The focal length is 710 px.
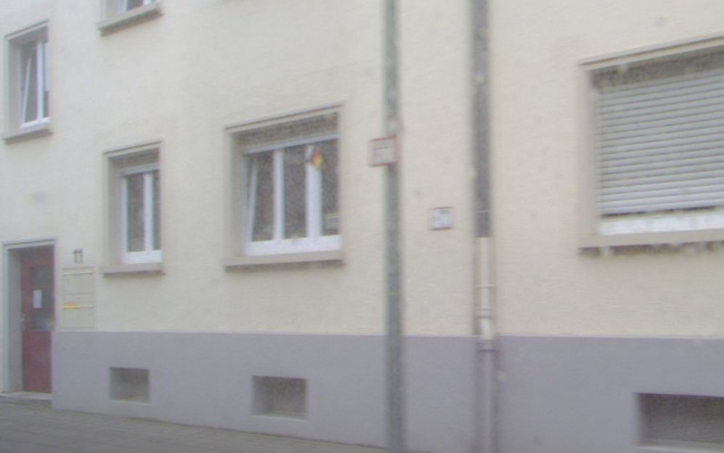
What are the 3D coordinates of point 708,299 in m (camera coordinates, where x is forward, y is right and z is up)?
(5.20, 2.70, -0.53)

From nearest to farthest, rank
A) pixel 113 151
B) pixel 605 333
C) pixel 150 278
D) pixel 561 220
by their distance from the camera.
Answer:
1. pixel 605 333
2. pixel 561 220
3. pixel 150 278
4. pixel 113 151

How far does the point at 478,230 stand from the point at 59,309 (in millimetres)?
7053

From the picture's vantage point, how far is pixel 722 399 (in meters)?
4.99

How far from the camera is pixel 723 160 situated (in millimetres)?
5347

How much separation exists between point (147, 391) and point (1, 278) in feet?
12.8

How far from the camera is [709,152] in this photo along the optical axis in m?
5.42

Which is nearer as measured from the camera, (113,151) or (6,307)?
(113,151)

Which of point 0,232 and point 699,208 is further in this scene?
point 0,232

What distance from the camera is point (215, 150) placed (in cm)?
880

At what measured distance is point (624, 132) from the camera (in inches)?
233

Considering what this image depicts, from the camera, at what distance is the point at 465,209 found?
6.49 m

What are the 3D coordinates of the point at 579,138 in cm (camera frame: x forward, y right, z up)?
(600, 186, 73)

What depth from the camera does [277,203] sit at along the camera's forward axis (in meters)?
8.29

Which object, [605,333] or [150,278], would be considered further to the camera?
[150,278]

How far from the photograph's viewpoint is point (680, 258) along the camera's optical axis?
212 inches

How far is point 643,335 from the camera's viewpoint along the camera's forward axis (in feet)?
18.1

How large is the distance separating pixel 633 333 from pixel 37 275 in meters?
9.72

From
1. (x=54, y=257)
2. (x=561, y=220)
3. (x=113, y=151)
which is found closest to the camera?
(x=561, y=220)

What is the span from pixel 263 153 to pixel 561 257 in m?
3.89

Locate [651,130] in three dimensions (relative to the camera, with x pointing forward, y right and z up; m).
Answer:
(5.78, 2.42, 0.79)

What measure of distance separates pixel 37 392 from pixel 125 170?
152 inches

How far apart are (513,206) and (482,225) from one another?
322 millimetres
